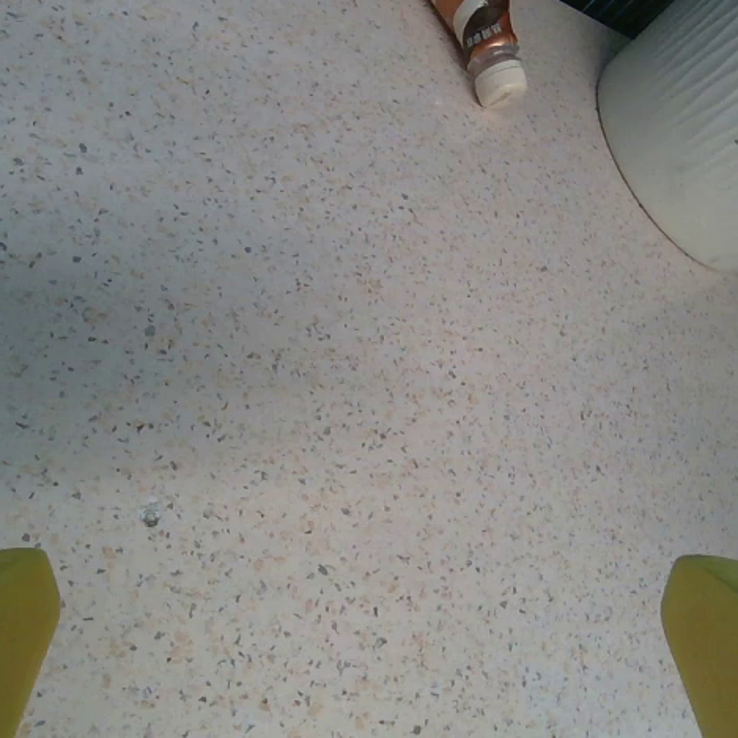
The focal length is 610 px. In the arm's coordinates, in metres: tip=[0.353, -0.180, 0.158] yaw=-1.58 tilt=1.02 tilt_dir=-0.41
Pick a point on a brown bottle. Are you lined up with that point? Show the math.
Brown bottle: at (472, 10)
Spot straight below the gripper: (129, 612)
Gap right in the picture ≈ 0.148 m
Gap up in the picture ≈ 0.355 m
Picture right, in the arm's axes = (cos(yaw), sin(yaw)) = (cos(-1.58), sin(-1.58)) = (-0.009, -1.000)
Picture up, in the arm's axes = (-sin(yaw), cos(yaw)) = (1.000, -0.009)
Move = gap right × picture right + gap up × picture up = 0.148 × (-0.009, -1.000) + 0.355 × (1.000, -0.009) = (0.354, -0.151) m
Goal = tip + move = (0.353, -0.180) + (0.354, -0.151) = (0.707, -0.331) m
Distance to move = √(0.354² + (-0.151)²) = 0.385 m
Lined up (within 0.02 m)? 0.385 ≥ 0.02, so no
